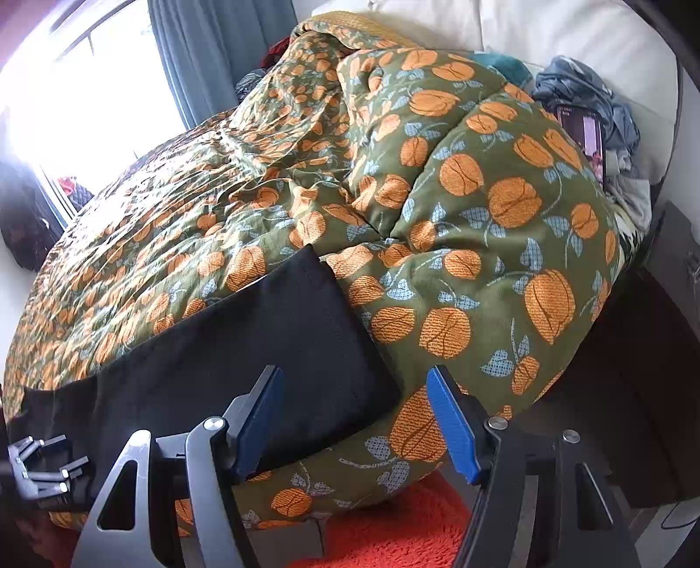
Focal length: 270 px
Find the depth of pixel x=221, y=129.
(1) 1.165 m (2) 0.573 m (3) 0.817 m
=> (3) 0.817 m
Find the depth of the olive quilt seen at x=460, y=244.
(1) 0.196 m (2) 0.287 m
=> (1) 0.196 m
Find the depth of pixel x=295, y=240.
(1) 0.271 m (2) 0.506 m
=> (1) 0.271 m
Find the depth of pixel x=172, y=247.
(1) 0.360 m (2) 0.556 m (3) 0.233 m (4) 0.151 m
=> (1) 0.360 m
Find the depth of pixel x=332, y=203.
(1) 0.296 m (2) 0.589 m
=> (1) 0.296 m
Find the depth of pixel x=267, y=272.
(1) 0.249 m (2) 0.443 m
=> (1) 0.249 m
